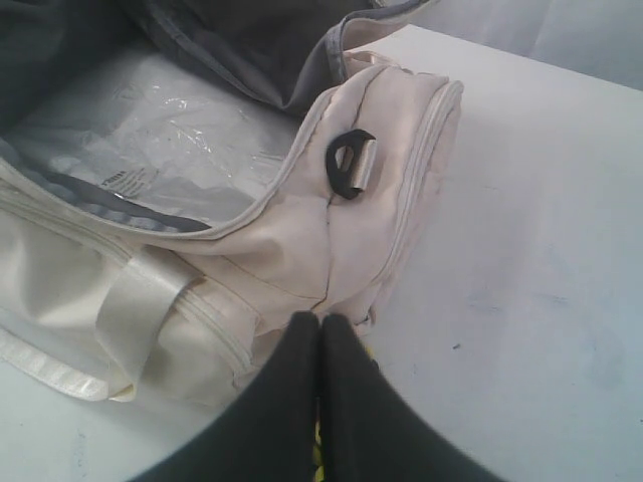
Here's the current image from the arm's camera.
<question>From where this photo was taken, how far away is the spot at 462,172 in millimeters? Answer in JSON.</question>
<answer>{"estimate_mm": 528}</answer>
<question>How far off is the spot at 570,141 from whoever took this picture in millimeters? Answer in JSON.</question>
<answer>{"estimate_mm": 562}</answer>
<question>how much behind the spot at 210,365 is the spot at 463,61
Report lengths in millimeters. Answer in JSON.</question>
<answer>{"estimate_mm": 355}</answer>
